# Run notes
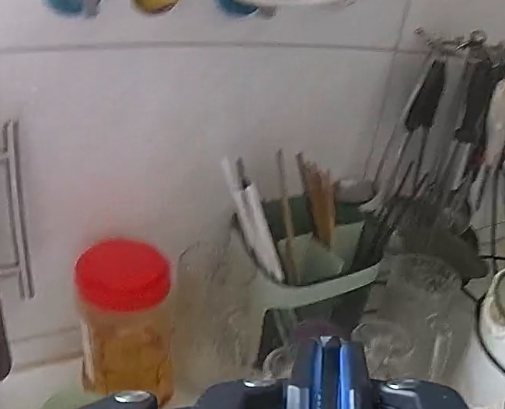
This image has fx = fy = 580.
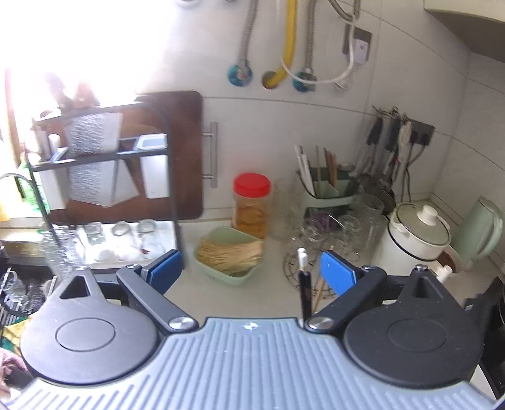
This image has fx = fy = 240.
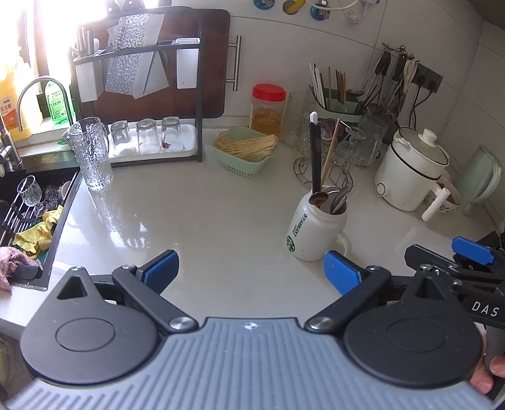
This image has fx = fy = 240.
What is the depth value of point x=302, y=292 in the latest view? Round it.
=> 39 cm
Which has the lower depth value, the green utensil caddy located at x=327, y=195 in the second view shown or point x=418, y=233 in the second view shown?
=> point x=418, y=233 in the second view shown
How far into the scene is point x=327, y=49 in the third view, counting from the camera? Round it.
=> 58 cm
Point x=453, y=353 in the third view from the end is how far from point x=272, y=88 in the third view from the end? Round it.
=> 36 cm
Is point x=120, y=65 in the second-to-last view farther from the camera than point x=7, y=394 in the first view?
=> no
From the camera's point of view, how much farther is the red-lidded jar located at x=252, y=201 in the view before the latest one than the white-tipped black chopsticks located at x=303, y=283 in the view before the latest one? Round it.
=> 31 cm
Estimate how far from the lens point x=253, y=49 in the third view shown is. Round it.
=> 55 cm
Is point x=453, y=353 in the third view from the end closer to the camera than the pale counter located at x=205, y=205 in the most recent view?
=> no
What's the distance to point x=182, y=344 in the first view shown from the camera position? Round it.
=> 60 cm
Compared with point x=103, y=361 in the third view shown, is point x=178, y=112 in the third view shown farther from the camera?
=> yes
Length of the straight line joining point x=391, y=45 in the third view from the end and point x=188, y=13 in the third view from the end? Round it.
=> 27 cm
